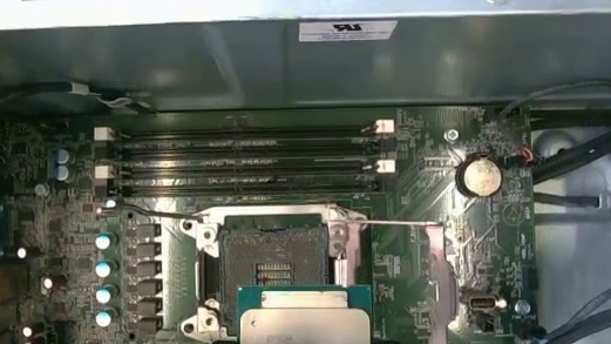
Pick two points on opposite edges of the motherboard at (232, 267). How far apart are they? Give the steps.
Physical size: about 28.2 cm
Opposite edges: (1, 278), (534, 254)
Size in pixels = sqrt((534 - 1)^2 + (278 - 254)^2) = 534 px
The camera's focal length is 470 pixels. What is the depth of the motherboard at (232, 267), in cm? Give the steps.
Distance from the camera = focal length * physical size / size in pixels = 470 * 28.2 / 534 = 24.8 cm
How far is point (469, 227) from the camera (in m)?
0.253
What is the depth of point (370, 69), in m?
0.193
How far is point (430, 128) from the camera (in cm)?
25.6
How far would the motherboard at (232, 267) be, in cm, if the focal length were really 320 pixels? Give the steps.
Distance from the camera = focal length * physical size / size in pixels = 320 * 28.2 / 534 = 16.9 cm
